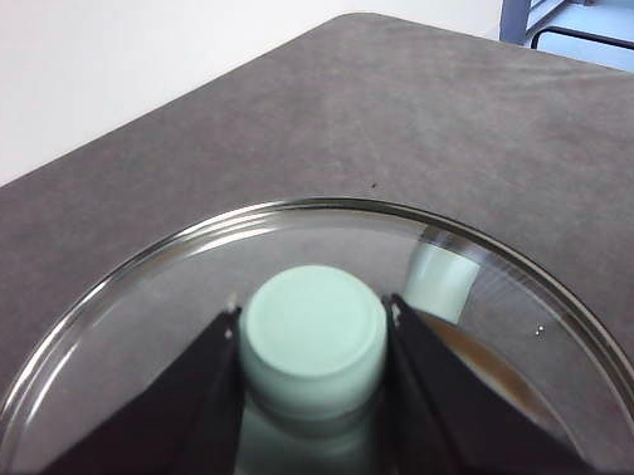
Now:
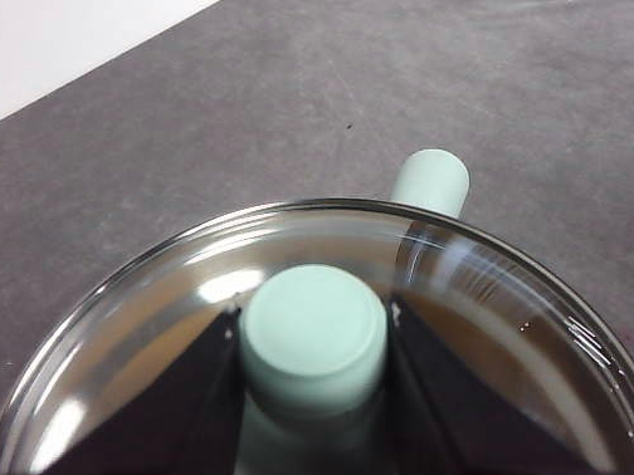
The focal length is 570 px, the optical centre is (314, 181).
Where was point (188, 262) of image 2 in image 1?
moved
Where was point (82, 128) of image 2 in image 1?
[129, 172]
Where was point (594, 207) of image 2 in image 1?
[597, 279]
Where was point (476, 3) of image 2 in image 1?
[496, 73]
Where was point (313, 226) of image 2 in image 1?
moved
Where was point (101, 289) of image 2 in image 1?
moved
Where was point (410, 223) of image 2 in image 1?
moved
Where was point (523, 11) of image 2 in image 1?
[541, 85]
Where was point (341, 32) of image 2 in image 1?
[369, 94]
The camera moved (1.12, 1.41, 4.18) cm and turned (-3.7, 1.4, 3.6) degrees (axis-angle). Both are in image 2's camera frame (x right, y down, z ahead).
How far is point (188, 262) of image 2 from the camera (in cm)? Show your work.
In image 1: it moved, so can't triangulate
Depth by eye ~ 16.9 cm
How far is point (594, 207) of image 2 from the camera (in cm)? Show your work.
In image 1: (597, 279)
Lens distortion: small
Without the rotation = (597, 279) rotated by (3.7, -1.4, -3.6) degrees = (582, 223)
Parallax in y = 223 - 207 = 16 px
Pixels from centre = 223 - 181 = 42 px
Depth = (focal length * move down - pixels from centre * move ahead) / parallax = (570 * 1.41 - 42 * 4.18) / 16 = (803.7 - 175.56) / 16 = 628.14 / 16 = 39.3 cm
